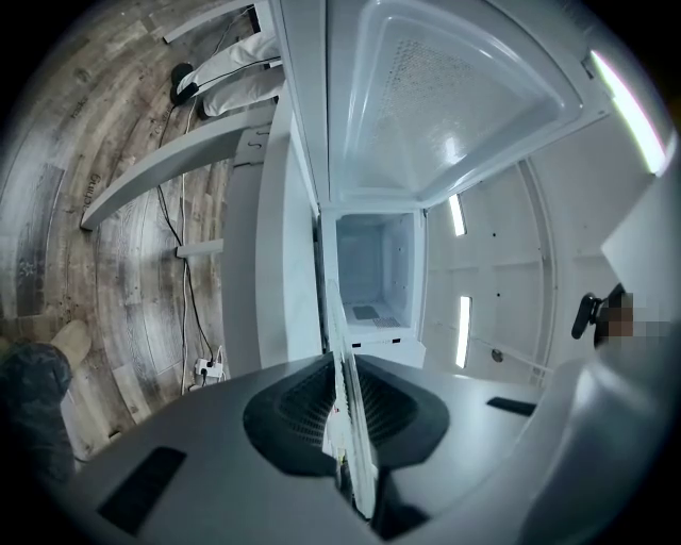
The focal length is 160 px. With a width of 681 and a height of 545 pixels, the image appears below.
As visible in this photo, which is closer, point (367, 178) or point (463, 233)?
point (367, 178)

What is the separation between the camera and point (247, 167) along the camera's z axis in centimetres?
14.4

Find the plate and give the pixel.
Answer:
[343, 362]

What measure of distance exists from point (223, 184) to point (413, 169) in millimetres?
1283

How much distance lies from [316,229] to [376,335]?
0.958 ft

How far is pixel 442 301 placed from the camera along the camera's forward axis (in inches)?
149.81

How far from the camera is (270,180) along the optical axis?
4.66 inches

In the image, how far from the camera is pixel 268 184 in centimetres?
11.8

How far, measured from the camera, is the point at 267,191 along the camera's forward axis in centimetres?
11.7

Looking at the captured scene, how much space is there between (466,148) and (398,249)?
360 millimetres

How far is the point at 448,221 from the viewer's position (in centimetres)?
346.2

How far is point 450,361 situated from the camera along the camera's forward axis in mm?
3028

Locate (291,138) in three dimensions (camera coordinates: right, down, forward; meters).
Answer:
(-0.051, -0.137, 0.129)

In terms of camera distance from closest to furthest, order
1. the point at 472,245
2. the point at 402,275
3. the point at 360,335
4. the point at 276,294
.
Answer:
1. the point at 276,294
2. the point at 360,335
3. the point at 402,275
4. the point at 472,245

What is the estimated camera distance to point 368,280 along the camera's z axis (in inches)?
22.69

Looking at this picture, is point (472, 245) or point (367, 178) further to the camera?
point (472, 245)

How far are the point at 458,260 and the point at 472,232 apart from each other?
0.75m

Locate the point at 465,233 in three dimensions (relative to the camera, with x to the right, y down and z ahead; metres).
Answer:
(2.023, -0.674, 2.203)
